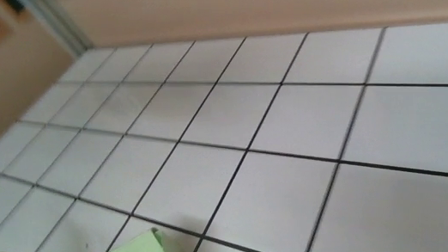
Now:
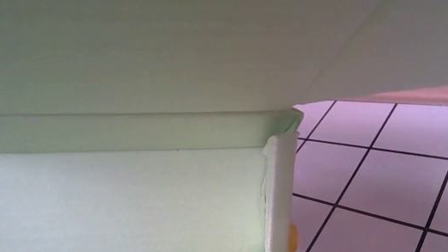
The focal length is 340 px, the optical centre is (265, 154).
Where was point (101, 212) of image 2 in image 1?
out of view
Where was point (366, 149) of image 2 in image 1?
[278, 85]
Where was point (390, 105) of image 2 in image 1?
[301, 35]
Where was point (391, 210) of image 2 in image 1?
[304, 146]
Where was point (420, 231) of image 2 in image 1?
[333, 164]
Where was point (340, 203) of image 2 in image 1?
[252, 147]
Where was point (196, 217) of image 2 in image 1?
out of view
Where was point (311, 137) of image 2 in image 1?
[220, 80]
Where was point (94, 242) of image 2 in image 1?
out of view
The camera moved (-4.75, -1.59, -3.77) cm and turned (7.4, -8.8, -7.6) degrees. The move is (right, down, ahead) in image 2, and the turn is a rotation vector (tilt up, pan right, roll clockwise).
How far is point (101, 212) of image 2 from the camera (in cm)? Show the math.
Match in image 1: out of view, so can't triangulate
Depth by eye ≈ 10.8 cm
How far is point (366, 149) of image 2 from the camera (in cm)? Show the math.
Match in image 1: (278, 85)
Lens distortion: small
Corrected for the turn = (278, 85) rotated by (-7.4, 8.8, 7.6) degrees = (336, 135)
Shift in x = 336 - 366 = -30 px
Pixels from centre = 336 - 265 = 71 px
Depth = (focal length × move right - pixels from centre × move ahead) / shift = (340 × (-4.75) - 71 × (-3.77)) / (-30) = (-1615 - (-267.67)) / (-30) = -1347.33 / (-30) = 44.9 cm
